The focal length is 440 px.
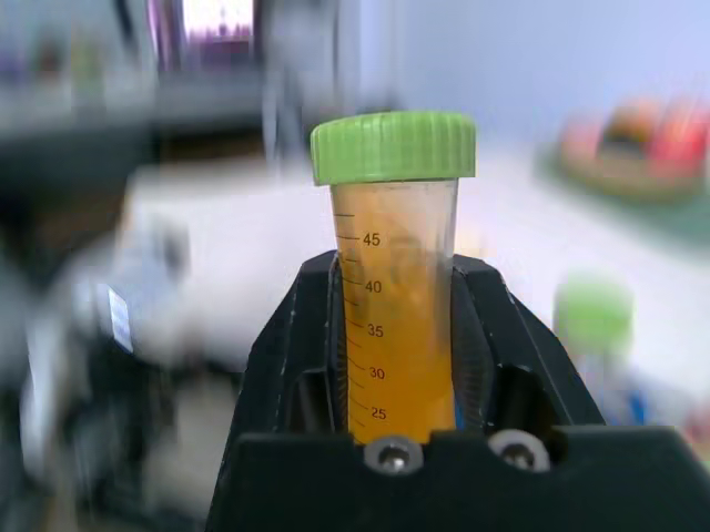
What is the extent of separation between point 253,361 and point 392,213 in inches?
1.46

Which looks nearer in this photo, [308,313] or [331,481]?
[331,481]

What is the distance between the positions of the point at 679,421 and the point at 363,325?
256 mm

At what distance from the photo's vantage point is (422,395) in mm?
99

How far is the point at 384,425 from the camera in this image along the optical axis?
102 millimetres

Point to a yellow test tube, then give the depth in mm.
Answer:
(394, 333), 93 mm

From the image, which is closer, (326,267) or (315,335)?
(315,335)

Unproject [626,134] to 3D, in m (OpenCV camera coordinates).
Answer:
(0.377, -0.180, 0.594)

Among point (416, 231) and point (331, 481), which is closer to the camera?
point (331, 481)

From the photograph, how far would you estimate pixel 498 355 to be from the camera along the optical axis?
6.7 cm

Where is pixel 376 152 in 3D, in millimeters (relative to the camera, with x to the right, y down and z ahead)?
(5, -20, 76)

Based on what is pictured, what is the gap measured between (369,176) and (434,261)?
0.022 m

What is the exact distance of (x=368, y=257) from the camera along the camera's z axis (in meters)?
0.088

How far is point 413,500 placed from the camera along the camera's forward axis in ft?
0.166

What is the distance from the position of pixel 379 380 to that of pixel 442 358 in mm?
15

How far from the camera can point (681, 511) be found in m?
0.047

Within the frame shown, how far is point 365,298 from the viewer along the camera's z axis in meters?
0.092

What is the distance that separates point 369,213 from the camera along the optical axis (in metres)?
0.084
